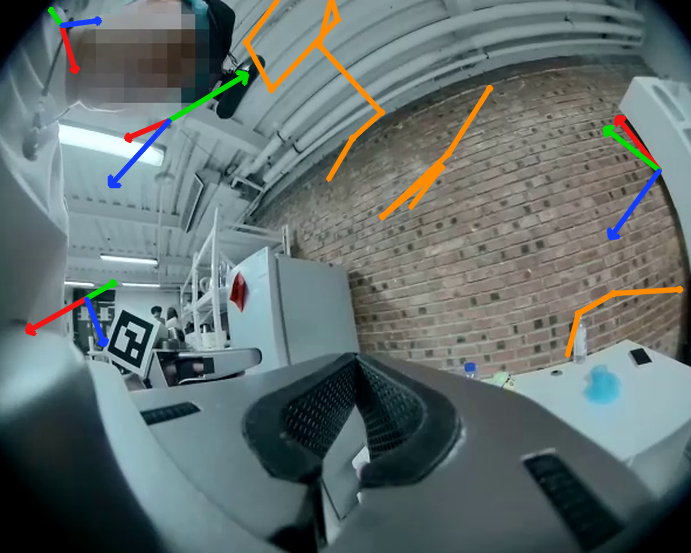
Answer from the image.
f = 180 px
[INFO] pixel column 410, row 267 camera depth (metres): 0.917
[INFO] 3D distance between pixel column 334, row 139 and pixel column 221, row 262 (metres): 1.308
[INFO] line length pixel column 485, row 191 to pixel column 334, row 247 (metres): 0.984
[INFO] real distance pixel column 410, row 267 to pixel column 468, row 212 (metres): 0.415
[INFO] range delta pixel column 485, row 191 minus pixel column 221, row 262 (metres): -0.397
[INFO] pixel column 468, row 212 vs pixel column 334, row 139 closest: pixel column 468, row 212
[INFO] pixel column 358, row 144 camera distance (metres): 1.147
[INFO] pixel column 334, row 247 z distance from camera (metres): 1.244
